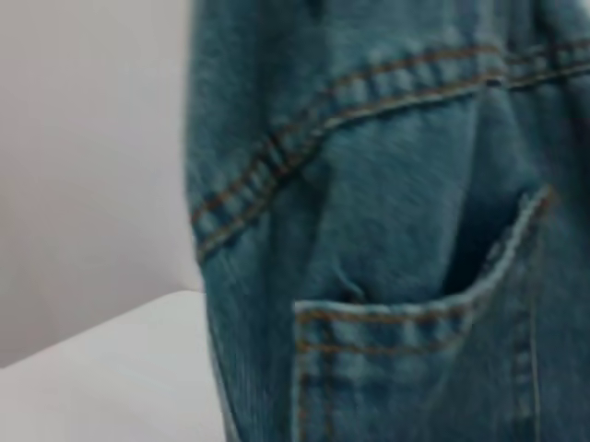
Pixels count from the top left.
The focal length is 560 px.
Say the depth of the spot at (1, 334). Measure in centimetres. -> Close to 80.9 centimetres.
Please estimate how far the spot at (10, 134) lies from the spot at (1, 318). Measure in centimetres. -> ~27.2 centimetres
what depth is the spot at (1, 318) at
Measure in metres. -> About 0.802 metres from the camera.
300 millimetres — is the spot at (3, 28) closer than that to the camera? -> No
